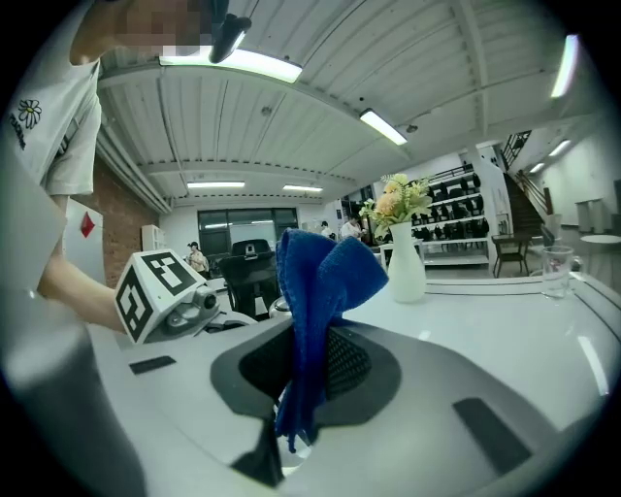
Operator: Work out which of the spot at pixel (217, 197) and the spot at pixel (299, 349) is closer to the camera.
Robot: The spot at pixel (299, 349)
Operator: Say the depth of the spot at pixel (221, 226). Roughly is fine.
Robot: 385 centimetres
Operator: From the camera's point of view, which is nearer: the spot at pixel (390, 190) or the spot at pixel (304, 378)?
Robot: The spot at pixel (304, 378)
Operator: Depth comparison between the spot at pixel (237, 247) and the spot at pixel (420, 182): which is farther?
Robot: The spot at pixel (237, 247)
